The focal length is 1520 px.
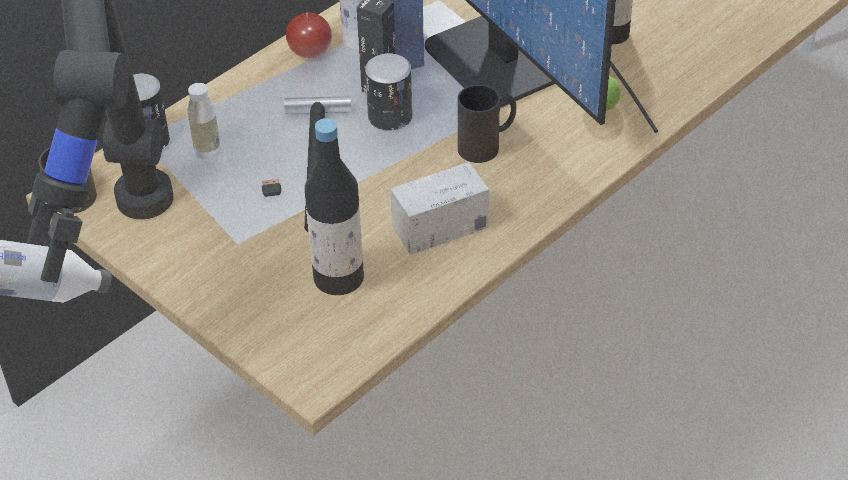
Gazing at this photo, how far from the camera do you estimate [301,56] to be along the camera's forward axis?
262.3 centimetres

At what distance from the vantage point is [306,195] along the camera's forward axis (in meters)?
2.135

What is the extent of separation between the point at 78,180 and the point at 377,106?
0.698 m

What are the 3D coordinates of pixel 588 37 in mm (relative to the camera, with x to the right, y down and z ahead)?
(251, -309, 2317)

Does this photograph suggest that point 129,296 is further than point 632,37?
Yes

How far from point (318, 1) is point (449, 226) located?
3.341ft

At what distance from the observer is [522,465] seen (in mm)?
2980

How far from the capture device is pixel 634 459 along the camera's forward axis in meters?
2.986

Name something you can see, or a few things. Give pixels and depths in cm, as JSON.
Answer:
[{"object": "monitor", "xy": [533, 49], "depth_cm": 248.2}, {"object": "box", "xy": [440, 208], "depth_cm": 226.7}]

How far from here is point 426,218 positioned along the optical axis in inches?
89.28

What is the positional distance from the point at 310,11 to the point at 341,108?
2.276ft

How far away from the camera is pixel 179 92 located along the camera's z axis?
2988 millimetres

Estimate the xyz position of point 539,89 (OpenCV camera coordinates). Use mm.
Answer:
(195, -254, 2567)

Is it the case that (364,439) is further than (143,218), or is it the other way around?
(364,439)

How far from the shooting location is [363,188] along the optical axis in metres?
2.412

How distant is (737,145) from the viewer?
11.874 feet

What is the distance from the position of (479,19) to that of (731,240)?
0.998 meters

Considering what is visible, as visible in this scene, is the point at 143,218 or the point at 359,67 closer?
the point at 143,218
